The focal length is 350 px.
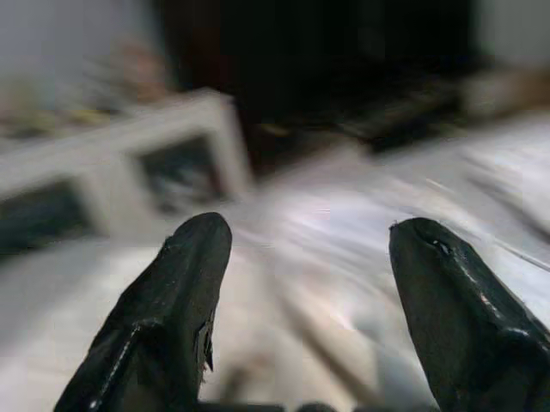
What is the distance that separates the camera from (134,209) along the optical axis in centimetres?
91.9

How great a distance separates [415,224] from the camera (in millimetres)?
88

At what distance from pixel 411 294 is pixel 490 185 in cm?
48.4

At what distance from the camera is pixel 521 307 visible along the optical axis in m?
0.063

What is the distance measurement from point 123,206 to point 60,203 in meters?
0.149

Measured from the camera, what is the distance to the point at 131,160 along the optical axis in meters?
0.893

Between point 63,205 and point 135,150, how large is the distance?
22.9 cm

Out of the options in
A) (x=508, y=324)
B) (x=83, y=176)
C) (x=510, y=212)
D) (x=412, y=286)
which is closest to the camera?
(x=508, y=324)

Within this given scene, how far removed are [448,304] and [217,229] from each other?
2.18 inches

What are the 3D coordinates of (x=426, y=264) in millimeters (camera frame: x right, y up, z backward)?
(32, -12, -76)

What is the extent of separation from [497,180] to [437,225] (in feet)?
1.612

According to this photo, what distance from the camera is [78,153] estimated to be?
2.724 feet

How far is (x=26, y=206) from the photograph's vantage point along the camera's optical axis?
82.9cm

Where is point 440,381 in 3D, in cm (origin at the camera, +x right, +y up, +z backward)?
(3.3, -3.6, -7.1)

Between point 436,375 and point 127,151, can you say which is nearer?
point 436,375

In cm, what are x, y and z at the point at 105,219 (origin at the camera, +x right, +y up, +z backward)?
(-45.3, -2.9, -89.0)

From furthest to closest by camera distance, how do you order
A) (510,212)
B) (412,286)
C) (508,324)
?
(510,212), (412,286), (508,324)

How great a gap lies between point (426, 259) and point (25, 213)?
1017mm

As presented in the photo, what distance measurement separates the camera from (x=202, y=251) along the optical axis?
78 millimetres

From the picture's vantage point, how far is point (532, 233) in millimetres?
364

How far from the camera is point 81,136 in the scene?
82.8cm

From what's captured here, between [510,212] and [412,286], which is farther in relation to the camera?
[510,212]
